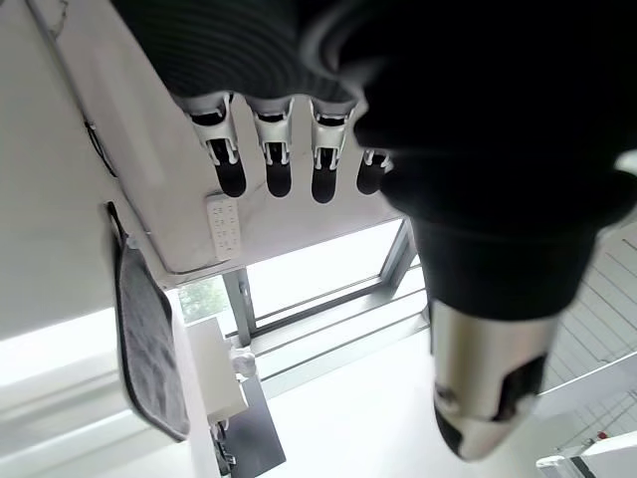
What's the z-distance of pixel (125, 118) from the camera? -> 53.6 centimetres
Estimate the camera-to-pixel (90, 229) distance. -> 36.4 centimetres
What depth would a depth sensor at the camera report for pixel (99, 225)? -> 40.2 centimetres
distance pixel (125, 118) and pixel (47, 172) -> 29.3 centimetres
